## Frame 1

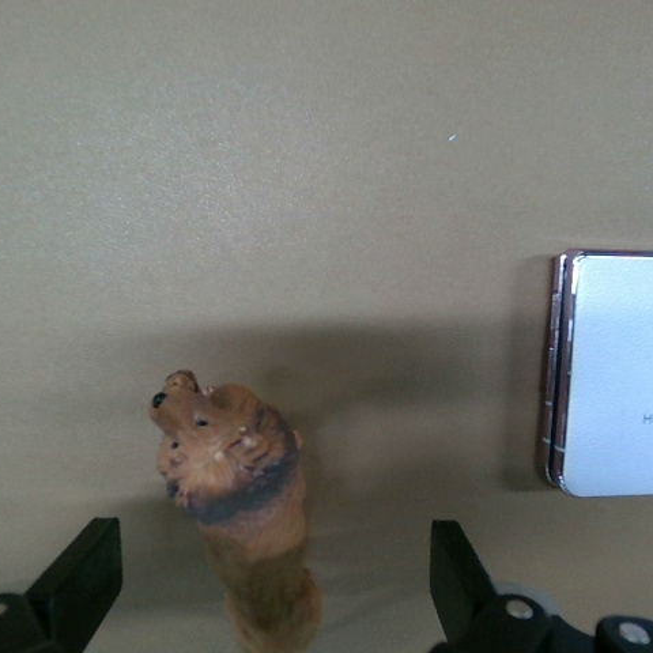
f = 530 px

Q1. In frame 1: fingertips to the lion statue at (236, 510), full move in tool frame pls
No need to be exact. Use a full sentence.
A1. The arm brings its fingertips to the lion statue at (236, 510) by translating the gripper 1 centimeter left, 2 centimeters up and 4 centimeters back.

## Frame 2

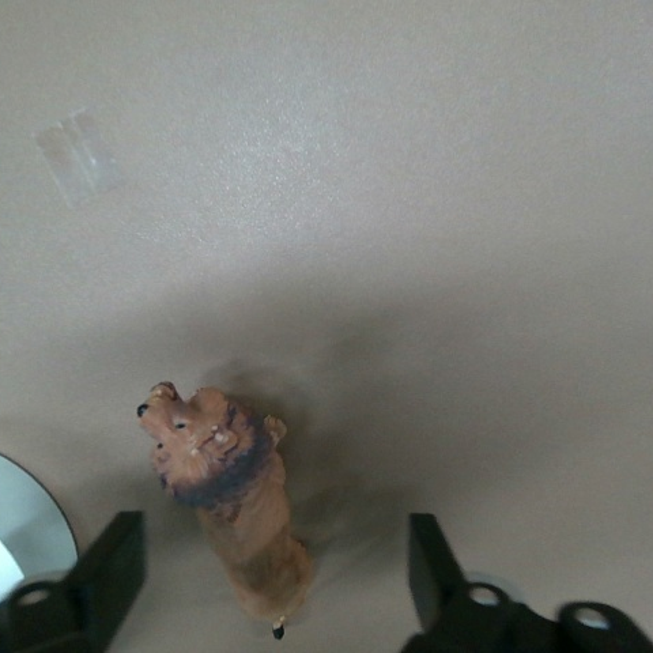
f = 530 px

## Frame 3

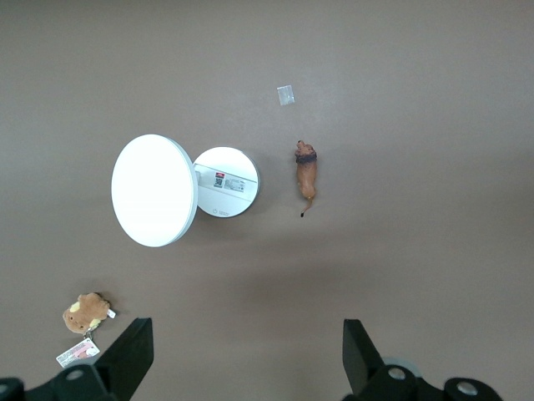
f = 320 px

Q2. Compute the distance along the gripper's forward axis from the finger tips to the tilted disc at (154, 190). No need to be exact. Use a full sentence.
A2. The forward distance from the fingertips along the gripper's pointing direction to the tilted disc at (154, 190) is 17 centimeters.

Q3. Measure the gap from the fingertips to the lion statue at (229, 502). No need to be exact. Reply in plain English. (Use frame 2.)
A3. Straight-line range from the fingertips to the lion statue at (229, 502): 2 centimeters.

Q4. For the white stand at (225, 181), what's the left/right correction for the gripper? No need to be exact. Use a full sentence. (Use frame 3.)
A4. Seen from the wrist camera, the white stand at (225, 181) is offset from the fingertips by 6 centimeters left.

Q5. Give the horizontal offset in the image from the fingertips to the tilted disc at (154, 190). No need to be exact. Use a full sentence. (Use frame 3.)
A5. The left/right gap between the gripper fingers and the tilted disc at (154, 190) measures 11 centimeters left.

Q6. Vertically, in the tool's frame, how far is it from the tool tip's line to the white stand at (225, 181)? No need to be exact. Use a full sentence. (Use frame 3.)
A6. In the wrist view, the vertical jog that puts the tool tip in line with the white stand at (225, 181) is 7 centimeters up.

